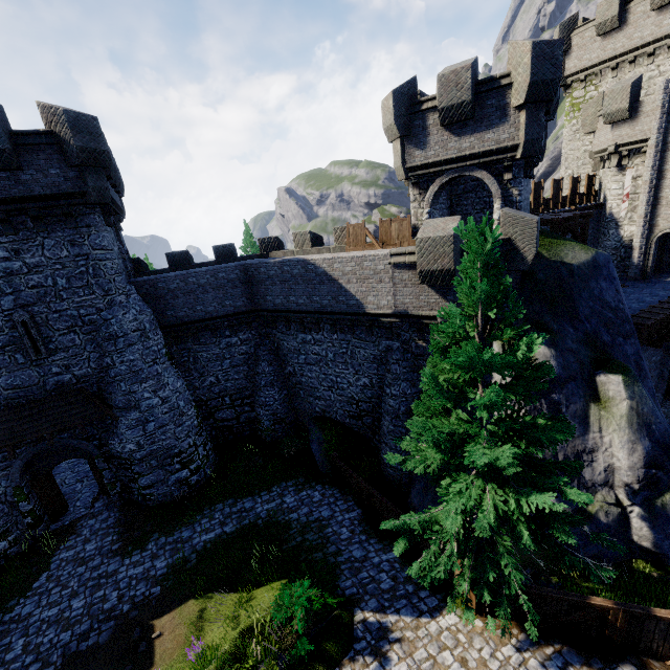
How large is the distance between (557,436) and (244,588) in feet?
36.7

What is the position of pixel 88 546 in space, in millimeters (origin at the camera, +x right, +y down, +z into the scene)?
(-10826, 9309, 14711)

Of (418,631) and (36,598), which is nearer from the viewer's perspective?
(418,631)

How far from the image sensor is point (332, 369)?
17859 mm

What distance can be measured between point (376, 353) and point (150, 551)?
506 inches

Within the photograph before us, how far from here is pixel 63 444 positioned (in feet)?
50.0

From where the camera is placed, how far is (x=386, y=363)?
1572cm

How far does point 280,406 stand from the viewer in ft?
64.7

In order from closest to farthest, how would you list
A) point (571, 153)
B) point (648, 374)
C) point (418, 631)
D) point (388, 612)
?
point (418, 631) → point (388, 612) → point (648, 374) → point (571, 153)

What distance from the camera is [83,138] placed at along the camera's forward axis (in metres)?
12.6

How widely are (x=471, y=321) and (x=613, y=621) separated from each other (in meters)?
7.89

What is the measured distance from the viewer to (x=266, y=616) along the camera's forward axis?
880cm

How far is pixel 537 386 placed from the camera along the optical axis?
336 inches

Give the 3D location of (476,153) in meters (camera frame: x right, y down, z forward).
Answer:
(6.01, -7.69, 14.19)

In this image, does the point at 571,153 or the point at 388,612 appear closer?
the point at 388,612

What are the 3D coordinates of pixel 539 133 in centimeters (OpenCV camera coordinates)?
(803, -791, 1315)

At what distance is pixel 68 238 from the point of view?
1370 centimetres

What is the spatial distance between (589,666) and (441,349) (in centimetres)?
821

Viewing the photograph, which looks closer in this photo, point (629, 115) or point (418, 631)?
point (418, 631)

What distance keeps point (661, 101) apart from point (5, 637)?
3853cm

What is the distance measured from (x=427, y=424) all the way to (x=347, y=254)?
8.24 meters

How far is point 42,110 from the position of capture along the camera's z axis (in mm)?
12258

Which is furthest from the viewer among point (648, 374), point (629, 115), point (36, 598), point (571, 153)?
point (571, 153)
